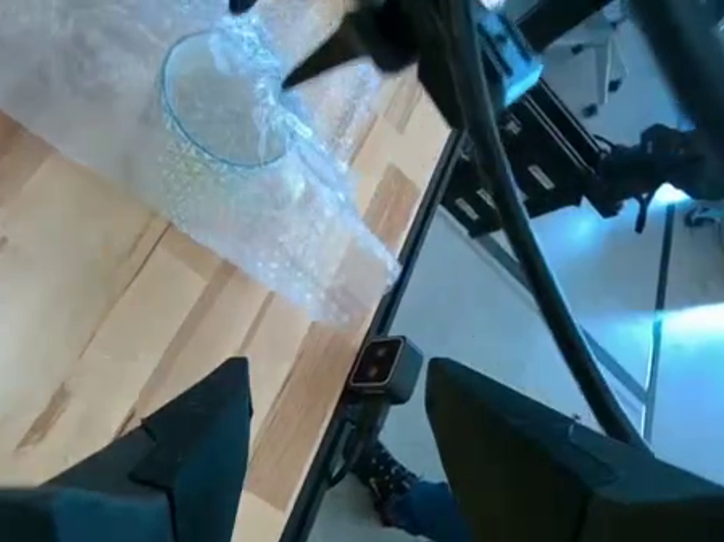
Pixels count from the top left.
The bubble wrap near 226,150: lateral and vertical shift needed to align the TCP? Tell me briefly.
Roughly 2.7 inches to the left and 0.8 inches up.
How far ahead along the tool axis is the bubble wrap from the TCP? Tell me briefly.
13.1 inches.
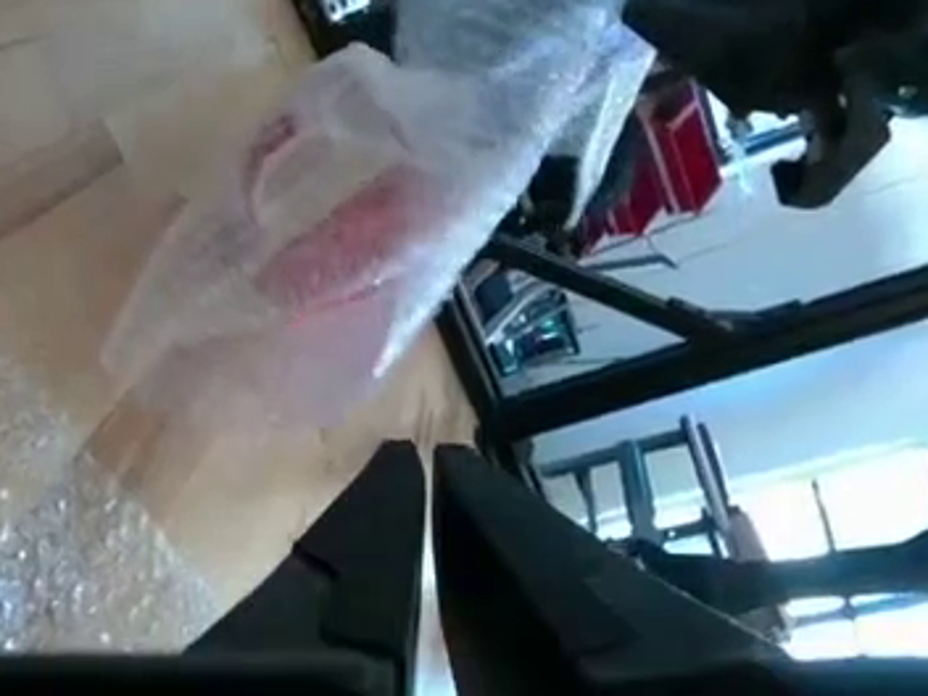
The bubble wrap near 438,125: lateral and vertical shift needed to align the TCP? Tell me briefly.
Roughly 0.9 inches to the right and 0.8 inches up.
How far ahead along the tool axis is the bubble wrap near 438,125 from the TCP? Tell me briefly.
10.0 inches.
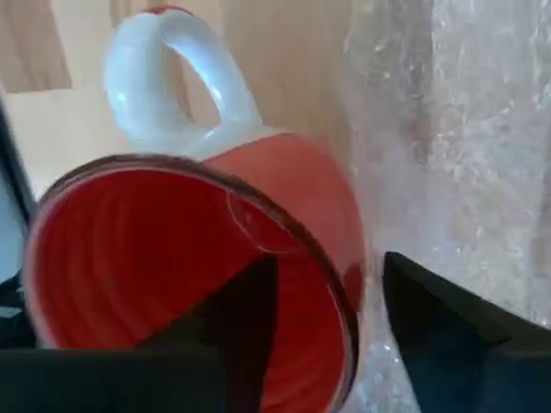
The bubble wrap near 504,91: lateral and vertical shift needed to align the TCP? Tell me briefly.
Roughly 2.8 inches to the right and 1.9 inches up.
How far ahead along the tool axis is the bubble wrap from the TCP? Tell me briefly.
2.3 inches.
